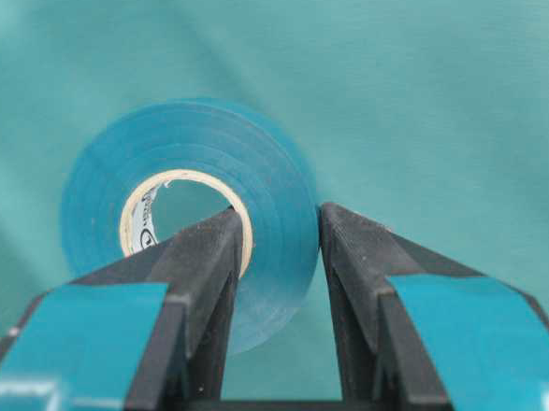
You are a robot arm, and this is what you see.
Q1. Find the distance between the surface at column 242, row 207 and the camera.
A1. Approximately 0.149 meters

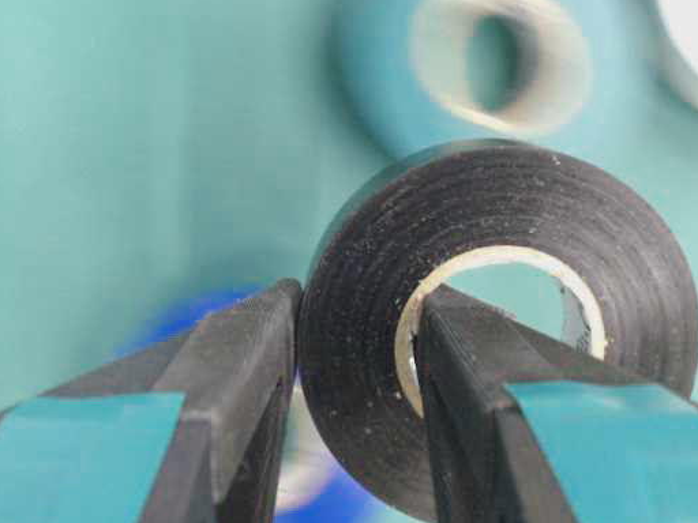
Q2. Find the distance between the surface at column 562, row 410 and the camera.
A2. Approximately 0.092 meters

